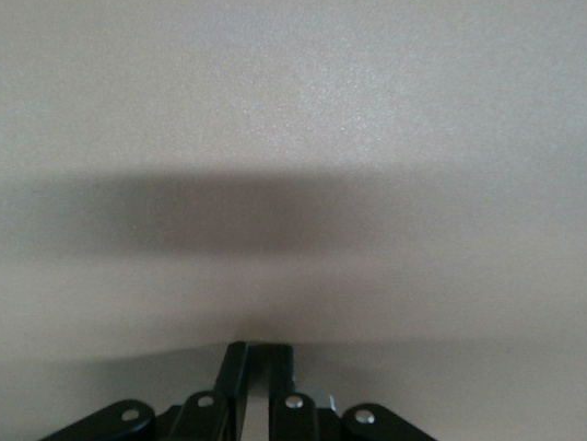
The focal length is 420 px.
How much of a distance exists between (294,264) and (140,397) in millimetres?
78

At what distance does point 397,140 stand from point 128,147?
9.4 centimetres

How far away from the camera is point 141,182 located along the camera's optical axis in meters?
0.15

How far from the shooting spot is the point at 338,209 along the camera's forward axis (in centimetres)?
15.1

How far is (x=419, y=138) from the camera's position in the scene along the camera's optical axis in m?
0.15

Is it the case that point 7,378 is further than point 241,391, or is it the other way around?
point 7,378

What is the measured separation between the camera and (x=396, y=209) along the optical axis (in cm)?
15.1

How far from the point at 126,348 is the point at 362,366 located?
89mm

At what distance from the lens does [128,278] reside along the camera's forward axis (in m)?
0.15

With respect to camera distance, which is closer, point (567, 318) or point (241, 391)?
point (241, 391)

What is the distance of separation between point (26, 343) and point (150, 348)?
0.154 feet

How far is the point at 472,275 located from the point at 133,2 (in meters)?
0.15

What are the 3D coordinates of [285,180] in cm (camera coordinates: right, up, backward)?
(-0.3, 1.4, -14.9)

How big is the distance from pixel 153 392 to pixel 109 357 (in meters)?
0.02

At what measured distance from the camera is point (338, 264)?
153 millimetres

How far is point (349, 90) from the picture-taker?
5.71 inches

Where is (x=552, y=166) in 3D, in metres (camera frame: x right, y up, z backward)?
(0.091, 0.019, -0.148)

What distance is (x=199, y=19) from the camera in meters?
0.14

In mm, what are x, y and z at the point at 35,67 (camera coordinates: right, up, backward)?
(-89, 53, -144)

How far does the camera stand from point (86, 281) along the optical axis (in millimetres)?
154
